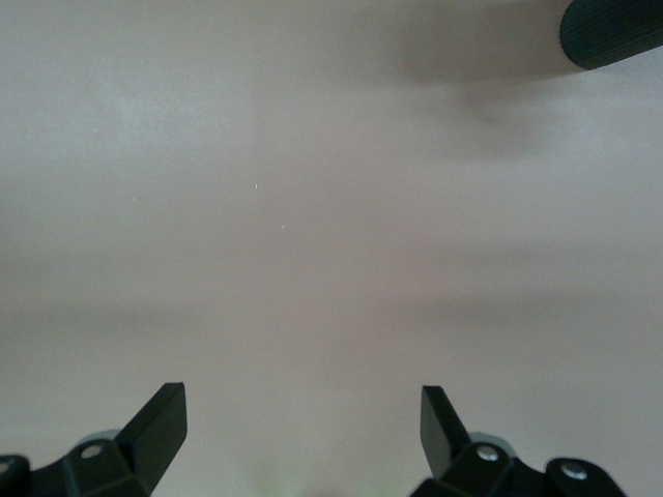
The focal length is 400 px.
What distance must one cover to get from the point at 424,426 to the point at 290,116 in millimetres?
473

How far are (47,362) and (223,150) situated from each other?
1.417 ft

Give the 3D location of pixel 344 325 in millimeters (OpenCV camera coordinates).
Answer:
(15, 113, 602)

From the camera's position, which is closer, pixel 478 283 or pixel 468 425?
pixel 478 283

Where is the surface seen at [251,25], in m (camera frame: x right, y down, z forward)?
(-0.107, -0.290, 0.513)

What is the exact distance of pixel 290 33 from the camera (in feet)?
1.691

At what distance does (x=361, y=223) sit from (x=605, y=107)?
1.198 ft

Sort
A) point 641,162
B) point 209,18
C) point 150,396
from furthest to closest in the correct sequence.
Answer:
1. point 150,396
2. point 641,162
3. point 209,18

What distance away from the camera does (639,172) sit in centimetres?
55.5

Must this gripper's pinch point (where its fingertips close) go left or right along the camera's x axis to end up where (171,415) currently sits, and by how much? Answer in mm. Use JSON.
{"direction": "left", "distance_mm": 45}

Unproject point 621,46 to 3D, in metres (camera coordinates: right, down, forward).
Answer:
(0.310, -0.220, 0.429)

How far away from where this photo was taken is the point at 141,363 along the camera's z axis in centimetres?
61.5

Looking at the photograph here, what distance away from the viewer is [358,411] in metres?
0.634

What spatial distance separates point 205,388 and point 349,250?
315 mm

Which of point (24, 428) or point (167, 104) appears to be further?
point (24, 428)

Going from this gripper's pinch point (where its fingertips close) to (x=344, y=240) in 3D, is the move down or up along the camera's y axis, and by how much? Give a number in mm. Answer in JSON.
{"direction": "up", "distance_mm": 73}

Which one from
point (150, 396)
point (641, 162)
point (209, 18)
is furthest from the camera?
point (150, 396)

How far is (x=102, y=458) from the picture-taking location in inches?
4.20

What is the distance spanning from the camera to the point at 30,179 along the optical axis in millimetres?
554

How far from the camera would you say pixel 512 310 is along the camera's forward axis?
598 millimetres

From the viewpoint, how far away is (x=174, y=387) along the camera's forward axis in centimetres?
14.0

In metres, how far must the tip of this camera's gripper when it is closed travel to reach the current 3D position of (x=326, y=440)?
0.541

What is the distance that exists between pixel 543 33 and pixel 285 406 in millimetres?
644

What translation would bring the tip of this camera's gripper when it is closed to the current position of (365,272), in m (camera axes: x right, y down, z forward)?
(0.056, -0.027, 0.421)

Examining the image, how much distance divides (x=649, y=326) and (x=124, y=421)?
83.1 cm

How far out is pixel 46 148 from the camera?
545 mm

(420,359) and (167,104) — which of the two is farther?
(420,359)
